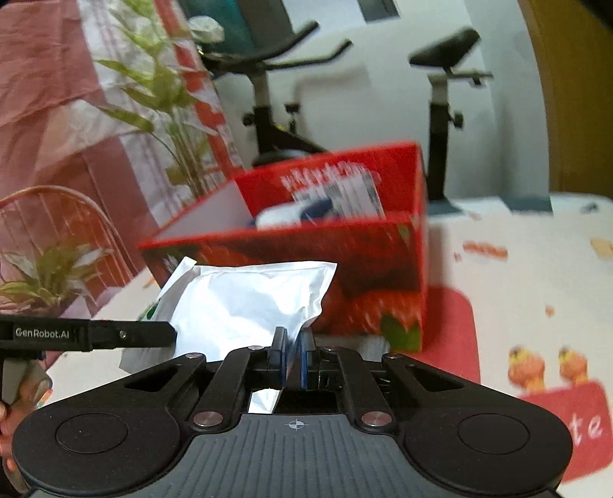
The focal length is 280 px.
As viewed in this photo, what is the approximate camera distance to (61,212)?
1.385 feet

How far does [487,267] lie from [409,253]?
0.590 feet

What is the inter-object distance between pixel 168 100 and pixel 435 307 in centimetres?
78.9

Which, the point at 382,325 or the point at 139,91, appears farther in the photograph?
the point at 139,91

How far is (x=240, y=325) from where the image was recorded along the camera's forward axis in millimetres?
174

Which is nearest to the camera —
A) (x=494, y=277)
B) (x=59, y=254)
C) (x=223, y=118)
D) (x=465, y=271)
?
(x=494, y=277)

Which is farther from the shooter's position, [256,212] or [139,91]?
[139,91]

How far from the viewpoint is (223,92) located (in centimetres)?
112.0

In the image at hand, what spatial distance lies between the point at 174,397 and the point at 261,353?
4.3 centimetres

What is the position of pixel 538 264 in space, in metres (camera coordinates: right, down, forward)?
(0.285, -0.004, 0.240)

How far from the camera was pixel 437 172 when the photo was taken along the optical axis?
0.772 meters

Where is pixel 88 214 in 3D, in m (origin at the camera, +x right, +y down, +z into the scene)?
(-0.426, -0.111, 0.479)

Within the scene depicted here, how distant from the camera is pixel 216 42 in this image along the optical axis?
1053 mm

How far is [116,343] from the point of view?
0.207 meters

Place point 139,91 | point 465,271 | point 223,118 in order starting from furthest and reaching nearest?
1. point 223,118
2. point 139,91
3. point 465,271

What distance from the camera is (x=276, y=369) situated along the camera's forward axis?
89 millimetres

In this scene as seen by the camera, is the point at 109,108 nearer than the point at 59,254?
No

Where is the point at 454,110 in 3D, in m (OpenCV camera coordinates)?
(0.621, -0.602, 0.846)

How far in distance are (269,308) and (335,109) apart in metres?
1.115

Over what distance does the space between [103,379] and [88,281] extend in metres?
0.260

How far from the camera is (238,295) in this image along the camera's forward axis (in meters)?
0.183

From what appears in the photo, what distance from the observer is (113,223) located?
53.8 centimetres

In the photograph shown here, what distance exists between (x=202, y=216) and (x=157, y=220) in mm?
319
